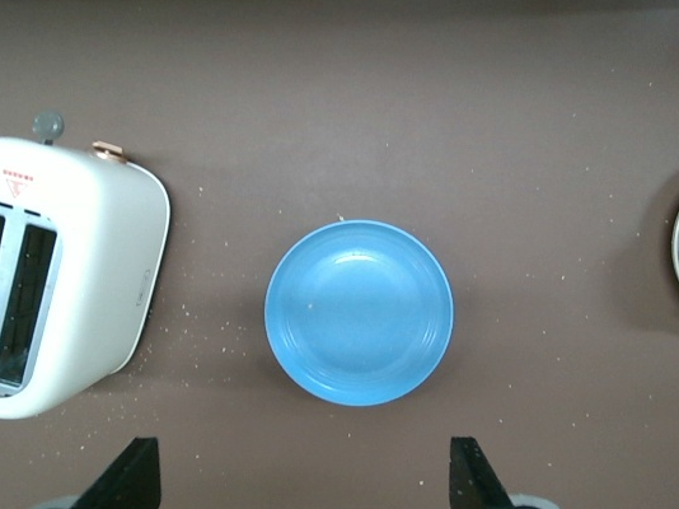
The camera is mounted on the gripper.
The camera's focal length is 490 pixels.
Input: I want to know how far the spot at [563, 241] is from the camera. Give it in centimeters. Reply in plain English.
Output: The range from the camera to the spot at [563, 241] is 54 cm.
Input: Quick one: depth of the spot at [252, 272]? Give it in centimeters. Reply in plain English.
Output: The distance from the camera to the spot at [252, 272] is 54 cm.
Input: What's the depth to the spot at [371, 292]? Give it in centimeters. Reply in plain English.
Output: The camera sees the spot at [371, 292] at a depth of 54 cm.
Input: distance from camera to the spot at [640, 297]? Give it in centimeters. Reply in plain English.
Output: From the look of it, the spot at [640, 297] is 55 cm from the camera.
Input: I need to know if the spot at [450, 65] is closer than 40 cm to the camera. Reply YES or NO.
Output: NO
